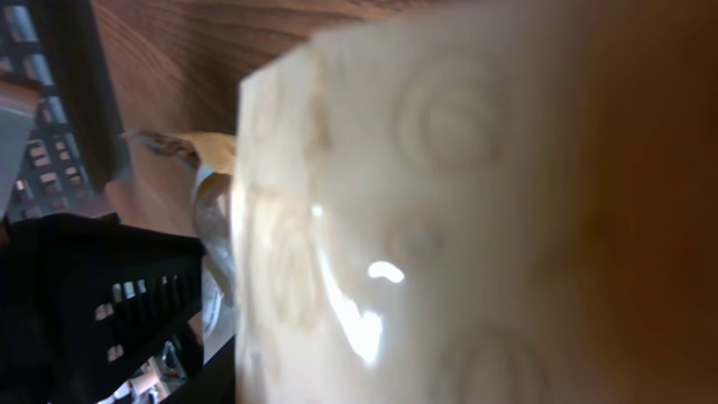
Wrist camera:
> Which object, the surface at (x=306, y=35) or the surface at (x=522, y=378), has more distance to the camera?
I'd go with the surface at (x=306, y=35).
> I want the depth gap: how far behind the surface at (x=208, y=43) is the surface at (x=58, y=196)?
Around 8.3 inches, I think.
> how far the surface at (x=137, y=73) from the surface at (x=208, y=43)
I get 5.7 inches.
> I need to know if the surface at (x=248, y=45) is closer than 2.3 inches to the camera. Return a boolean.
False
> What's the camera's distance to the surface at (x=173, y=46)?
Its depth is about 8.0 inches.
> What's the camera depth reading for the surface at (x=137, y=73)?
Maybe 10.8 inches.
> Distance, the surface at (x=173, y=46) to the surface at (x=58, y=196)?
roughly 11.3 inches
